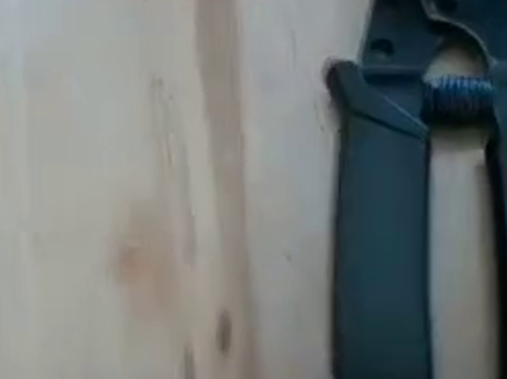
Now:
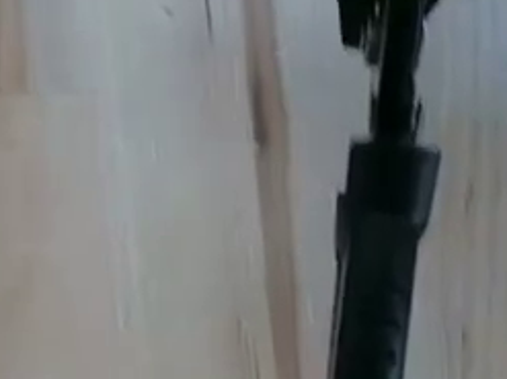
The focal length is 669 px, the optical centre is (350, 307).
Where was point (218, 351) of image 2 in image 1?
[123, 109]
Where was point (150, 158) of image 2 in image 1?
out of view
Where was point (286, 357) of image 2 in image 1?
[219, 115]
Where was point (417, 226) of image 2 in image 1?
moved
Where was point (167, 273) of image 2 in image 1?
[56, 12]
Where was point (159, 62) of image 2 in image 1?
out of view
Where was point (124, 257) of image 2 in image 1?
out of view
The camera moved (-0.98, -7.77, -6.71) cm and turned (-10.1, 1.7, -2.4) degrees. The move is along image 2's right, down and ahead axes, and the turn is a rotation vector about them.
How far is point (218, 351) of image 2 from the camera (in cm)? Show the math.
Match in image 1: (123, 109)
Lens distortion: small
With the camera's turn undone = (123, 109) rotated by (10.1, -1.7, 2.4) degrees = (95, -42)
Disparity in y = -42 - 351 = -393 px
Pixels from centre = -42 - 307 = -349 px
Depth = (focal length * move down - pixels from centre * move ahead) / disparity = (669 * (-7.77) - (-349) * (-6.71)) / (-393) = (-5198.13 - 2341.79) / (-393) = -7539.92 / (-393) = 19.2 cm
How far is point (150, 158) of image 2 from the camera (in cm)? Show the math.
Match in image 1: out of view, so can't triangulate
Depth by eye: about 19.0 cm
